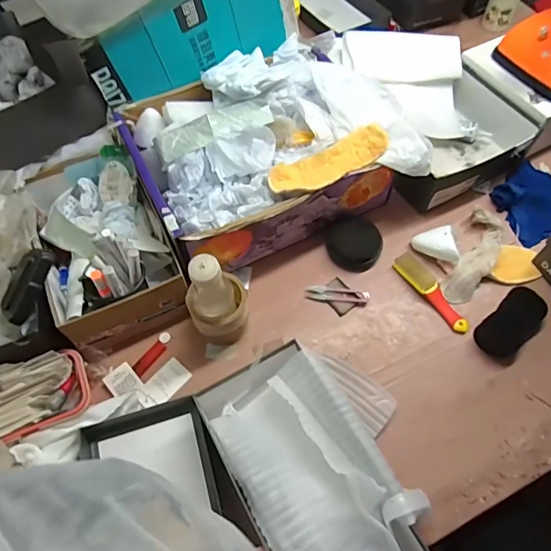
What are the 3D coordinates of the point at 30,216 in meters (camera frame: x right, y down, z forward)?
(-0.377, -0.091, 0.695)

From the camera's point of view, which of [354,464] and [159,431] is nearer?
[354,464]

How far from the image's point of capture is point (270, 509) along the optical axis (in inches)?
20.80

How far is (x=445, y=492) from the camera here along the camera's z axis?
0.60m

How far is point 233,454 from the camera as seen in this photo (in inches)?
21.91

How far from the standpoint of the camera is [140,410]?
25.52 inches

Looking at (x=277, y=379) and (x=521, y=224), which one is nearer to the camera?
(x=277, y=379)

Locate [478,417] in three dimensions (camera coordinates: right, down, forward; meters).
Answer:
(0.297, 0.207, 0.659)

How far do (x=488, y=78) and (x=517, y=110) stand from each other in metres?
0.08

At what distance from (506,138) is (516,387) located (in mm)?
509

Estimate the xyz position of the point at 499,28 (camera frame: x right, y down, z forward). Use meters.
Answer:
(0.534, -0.588, 1.076)

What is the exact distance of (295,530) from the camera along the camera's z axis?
1.708 ft

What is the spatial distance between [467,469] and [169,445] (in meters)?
0.43

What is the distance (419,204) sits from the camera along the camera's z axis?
0.81 meters

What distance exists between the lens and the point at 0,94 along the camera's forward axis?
0.71 m

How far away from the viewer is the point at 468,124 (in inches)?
34.73

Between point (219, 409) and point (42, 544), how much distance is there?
34.7cm

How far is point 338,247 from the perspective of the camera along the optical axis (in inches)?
30.73

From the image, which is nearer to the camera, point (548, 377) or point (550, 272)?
point (548, 377)

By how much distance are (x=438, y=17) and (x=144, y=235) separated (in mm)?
862

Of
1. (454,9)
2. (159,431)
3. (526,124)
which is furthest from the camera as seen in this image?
(454,9)

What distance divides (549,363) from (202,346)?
529 mm

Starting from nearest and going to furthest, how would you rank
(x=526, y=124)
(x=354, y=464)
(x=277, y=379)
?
(x=354, y=464) → (x=277, y=379) → (x=526, y=124)
